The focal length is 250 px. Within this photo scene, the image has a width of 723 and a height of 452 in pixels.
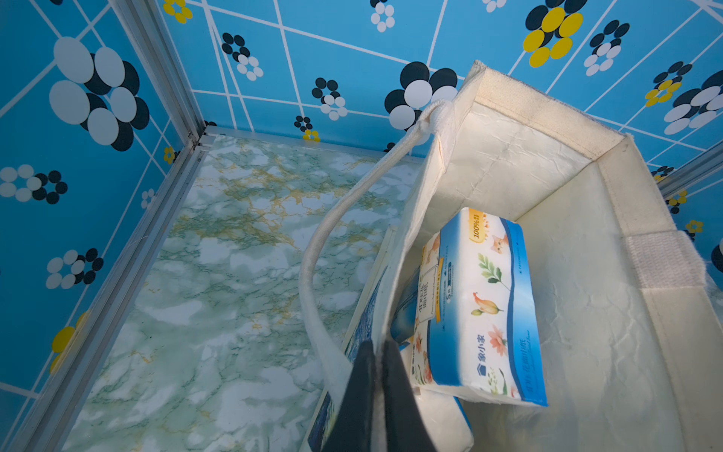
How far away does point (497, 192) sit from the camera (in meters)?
0.283

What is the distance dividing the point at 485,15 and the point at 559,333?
436mm

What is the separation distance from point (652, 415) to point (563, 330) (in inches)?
2.69

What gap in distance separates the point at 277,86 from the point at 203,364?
0.442 m

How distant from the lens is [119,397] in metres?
0.281

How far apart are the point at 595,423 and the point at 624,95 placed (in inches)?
24.09

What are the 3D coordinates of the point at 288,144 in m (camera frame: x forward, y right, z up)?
(0.529, -0.178, 0.133)

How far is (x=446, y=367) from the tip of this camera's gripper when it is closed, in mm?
112

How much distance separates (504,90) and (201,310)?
16.78 inches

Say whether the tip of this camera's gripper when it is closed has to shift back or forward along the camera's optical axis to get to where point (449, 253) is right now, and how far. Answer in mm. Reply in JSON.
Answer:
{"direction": "forward", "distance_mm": 127}

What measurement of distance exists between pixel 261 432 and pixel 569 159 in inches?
16.66

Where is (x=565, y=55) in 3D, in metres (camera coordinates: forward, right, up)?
(0.454, 0.345, 0.265)

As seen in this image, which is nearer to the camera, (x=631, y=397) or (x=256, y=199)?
(x=631, y=397)

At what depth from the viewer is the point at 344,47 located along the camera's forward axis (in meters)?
0.437

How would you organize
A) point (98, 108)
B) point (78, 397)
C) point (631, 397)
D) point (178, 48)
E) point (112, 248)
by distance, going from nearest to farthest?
point (631, 397), point (78, 397), point (98, 108), point (112, 248), point (178, 48)

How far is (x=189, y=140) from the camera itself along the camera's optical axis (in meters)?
0.511

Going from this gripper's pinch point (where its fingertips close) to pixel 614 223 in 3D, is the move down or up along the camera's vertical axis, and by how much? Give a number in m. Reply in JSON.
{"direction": "up", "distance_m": 0.041}

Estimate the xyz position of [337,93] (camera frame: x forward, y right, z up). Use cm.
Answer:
(50.2, -7.1, 22.1)

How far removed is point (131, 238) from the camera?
1.339 feet

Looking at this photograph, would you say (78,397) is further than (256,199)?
No

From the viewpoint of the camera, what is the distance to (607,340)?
0.630 ft

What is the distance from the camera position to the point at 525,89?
0.207 meters

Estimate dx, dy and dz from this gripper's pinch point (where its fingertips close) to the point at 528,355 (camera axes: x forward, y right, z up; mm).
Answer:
(84, 110, -45)

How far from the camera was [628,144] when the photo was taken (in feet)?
0.686

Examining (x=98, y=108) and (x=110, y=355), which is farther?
(x=98, y=108)

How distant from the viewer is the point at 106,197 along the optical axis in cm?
36.5

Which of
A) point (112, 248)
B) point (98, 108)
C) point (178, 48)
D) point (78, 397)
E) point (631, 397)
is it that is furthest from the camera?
point (178, 48)
